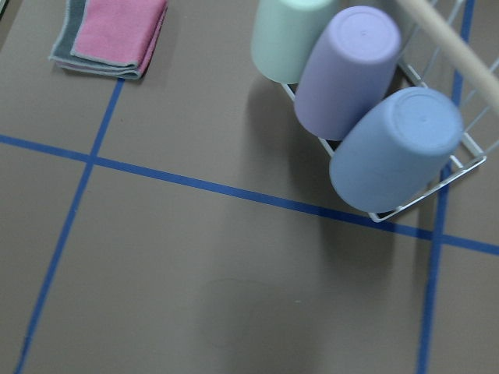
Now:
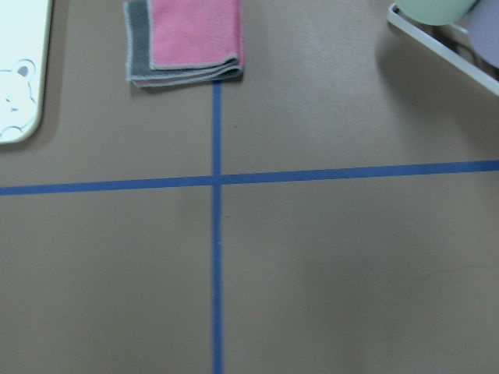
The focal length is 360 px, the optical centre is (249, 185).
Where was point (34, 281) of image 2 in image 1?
out of view
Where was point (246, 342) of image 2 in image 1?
[13, 272]
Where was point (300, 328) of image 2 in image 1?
[56, 273]
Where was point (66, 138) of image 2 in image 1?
out of view
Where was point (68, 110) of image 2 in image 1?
out of view
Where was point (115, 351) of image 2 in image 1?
out of view
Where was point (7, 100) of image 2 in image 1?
out of view
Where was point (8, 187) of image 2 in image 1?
out of view
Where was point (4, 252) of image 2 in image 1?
out of view
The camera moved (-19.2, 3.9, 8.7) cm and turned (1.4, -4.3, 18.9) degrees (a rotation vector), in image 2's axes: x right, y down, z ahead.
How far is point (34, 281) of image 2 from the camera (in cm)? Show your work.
Match in image 1: out of view, so can't triangulate
Estimated depth ≈ 42.5 cm
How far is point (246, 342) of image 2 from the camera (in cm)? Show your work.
Match in image 1: (13, 272)
Lens distortion: small
With the camera's turn undone = (13, 272) rotated by (-1.4, 4.3, -18.9) degrees = (88, 343)
Shift in x = 88 - 246 = -158 px
Pixels from centre = 88 - 249 = -161 px
Depth = (focal length × move right - pixels from centre × move ahead) / shift = (360 × (-19.2) - (-161) × 8.7) / (-158) = (-6912 - (-1400.7)) / (-158) = -5511.3 / (-158) = 34.9 cm
